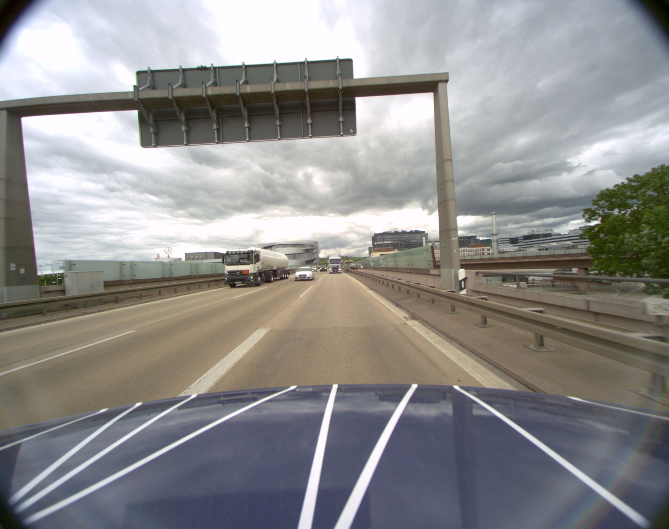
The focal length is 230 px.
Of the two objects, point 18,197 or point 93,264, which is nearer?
point 18,197

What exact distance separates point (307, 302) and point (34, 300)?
989 centimetres

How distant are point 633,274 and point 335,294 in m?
32.8

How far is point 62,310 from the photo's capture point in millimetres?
9525

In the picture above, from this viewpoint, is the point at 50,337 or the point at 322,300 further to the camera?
the point at 322,300

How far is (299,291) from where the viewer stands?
15.1m

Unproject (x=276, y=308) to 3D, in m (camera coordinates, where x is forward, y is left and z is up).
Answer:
(9.44, 2.38, -1.65)

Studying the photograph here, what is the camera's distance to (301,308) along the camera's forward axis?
29.9 ft

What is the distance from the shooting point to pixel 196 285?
16.5 metres

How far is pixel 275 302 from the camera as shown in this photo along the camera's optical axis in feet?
35.6

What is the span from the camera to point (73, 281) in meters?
9.54

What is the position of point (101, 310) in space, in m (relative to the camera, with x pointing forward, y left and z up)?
(9.80, 9.78, -1.80)

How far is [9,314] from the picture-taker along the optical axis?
7077 mm

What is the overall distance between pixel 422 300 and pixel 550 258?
264 ft

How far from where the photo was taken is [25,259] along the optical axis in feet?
27.4

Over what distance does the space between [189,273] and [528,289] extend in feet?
285

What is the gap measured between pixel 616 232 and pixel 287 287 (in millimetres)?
32028

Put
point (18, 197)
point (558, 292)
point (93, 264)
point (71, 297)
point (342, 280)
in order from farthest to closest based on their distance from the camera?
point (558, 292) > point (342, 280) > point (93, 264) > point (71, 297) > point (18, 197)

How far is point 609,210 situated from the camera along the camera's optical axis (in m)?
24.5

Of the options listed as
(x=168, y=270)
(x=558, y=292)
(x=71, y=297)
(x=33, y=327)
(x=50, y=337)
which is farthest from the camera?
(x=558, y=292)

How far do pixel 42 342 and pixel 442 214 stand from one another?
11.8 metres

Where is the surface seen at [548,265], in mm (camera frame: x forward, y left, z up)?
(69345, -62690, 582)

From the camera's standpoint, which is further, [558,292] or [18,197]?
[558,292]
